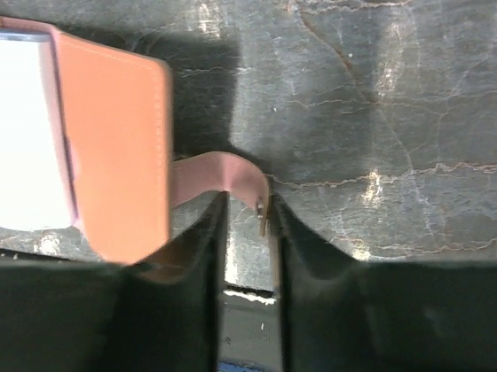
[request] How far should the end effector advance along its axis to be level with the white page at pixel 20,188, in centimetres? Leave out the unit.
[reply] 1.2
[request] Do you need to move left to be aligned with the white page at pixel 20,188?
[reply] Yes
